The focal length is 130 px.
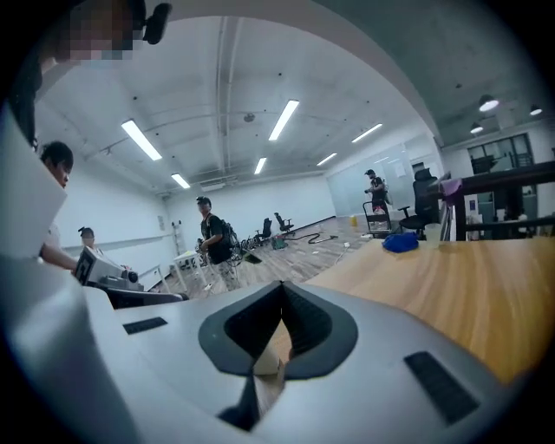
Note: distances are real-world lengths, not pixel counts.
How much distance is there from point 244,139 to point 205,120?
1.482 m

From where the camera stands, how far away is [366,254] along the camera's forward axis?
624 millimetres

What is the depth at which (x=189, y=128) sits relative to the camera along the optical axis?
2300 millimetres

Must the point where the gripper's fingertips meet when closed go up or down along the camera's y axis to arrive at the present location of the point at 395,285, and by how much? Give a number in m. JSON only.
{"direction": "down", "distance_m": 0.180}

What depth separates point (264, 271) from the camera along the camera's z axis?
8.691 feet

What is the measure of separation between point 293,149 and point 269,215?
3.108 metres

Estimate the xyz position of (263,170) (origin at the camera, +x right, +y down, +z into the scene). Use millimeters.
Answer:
(-789, -2092, 5586)

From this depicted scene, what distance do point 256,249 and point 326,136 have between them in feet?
17.630

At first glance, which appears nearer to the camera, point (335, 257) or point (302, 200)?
point (335, 257)

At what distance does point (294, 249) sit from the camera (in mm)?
3658

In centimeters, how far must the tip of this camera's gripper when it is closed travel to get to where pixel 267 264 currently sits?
318.2

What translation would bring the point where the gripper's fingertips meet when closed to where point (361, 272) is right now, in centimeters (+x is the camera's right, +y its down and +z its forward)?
(35.3, 18.6, 38.4)

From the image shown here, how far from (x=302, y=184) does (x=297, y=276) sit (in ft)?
17.279

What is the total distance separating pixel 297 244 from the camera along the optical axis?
13.570ft

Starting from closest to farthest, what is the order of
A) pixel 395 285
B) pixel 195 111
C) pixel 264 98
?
pixel 395 285 < pixel 195 111 < pixel 264 98

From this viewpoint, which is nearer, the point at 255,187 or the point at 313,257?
the point at 313,257

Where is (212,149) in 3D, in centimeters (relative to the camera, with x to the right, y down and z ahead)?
(-205.5, -205.3, 343.7)

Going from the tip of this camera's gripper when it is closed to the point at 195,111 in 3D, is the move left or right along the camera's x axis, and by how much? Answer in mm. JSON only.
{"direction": "left", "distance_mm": 1687}

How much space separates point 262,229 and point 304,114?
468.0cm

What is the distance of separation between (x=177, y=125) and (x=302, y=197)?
5627 mm

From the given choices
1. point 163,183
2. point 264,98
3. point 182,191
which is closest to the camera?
point 264,98

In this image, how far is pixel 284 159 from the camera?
599.2cm

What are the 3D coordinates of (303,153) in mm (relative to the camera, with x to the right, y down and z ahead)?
(1043, -3012, 5798)

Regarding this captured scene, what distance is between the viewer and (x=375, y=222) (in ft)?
8.192

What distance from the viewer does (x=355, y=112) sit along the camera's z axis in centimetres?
338.1

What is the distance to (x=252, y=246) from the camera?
5.316 m

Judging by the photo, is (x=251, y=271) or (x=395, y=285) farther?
(x=251, y=271)
